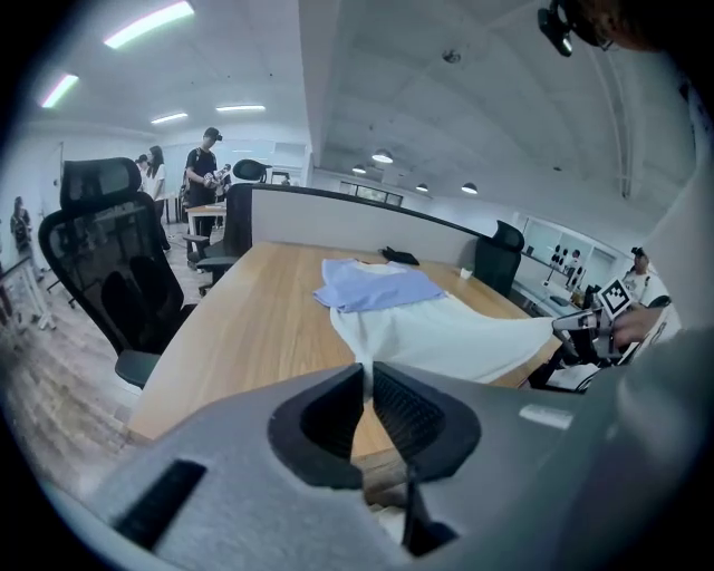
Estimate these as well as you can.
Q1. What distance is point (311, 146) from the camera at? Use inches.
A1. approximately 130.4 in

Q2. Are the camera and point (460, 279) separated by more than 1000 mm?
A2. no

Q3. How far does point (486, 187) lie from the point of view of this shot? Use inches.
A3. approximately 170.6 in

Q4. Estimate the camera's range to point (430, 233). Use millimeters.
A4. approximately 934 mm

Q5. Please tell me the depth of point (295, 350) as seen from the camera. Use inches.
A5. approximately 10.5 in

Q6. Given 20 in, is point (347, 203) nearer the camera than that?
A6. no

